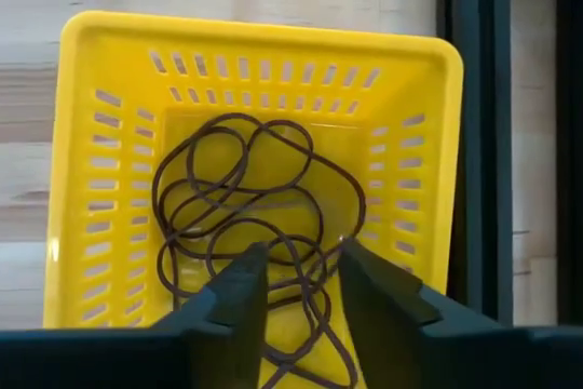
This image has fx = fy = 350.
Quick sanity check: is the yellow basket located at 95,162 closer than 3 centimeters to the end effector tips? -> No
Which direction and how far sideways to align the fingertips with the black frame rail located at 478,162, in centimetres? Reply in plain English. -> The TCP must translate sideways to align with the black frame rail located at 478,162, by 7.1 centimeters right.
Along the gripper's forward direction, how far do the fingertips have left to the black frame rail located at 478,162, in centimetres? Reply in plain English. -> To be level with the black frame rail located at 478,162, the gripper must still advance 4.0 centimeters.
